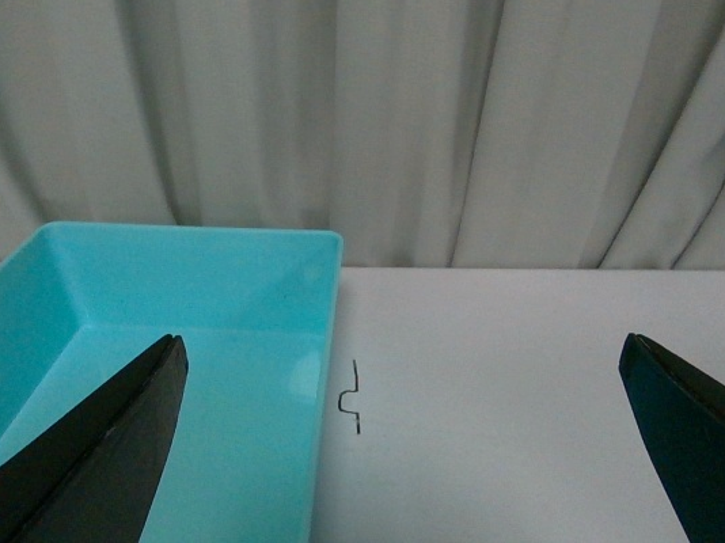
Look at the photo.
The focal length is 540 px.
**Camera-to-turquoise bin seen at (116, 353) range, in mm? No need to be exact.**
448 millimeters

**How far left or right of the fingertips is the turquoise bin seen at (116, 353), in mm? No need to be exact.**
199 millimeters left

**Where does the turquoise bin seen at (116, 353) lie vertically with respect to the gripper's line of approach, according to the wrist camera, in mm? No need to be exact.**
247 millimeters down

